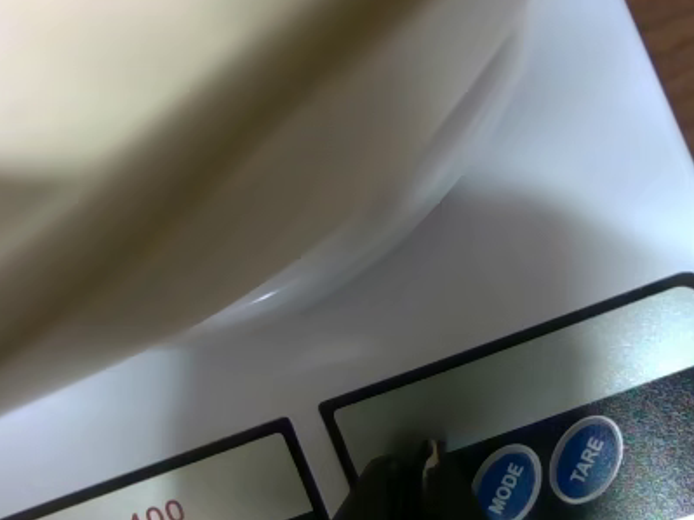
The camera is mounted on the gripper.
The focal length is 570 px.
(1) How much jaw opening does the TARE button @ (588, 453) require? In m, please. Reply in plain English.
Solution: Best guess: 0.015 m.
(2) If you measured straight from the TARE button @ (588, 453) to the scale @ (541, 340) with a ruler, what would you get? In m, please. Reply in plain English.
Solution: About 0.020 m, straight-line.
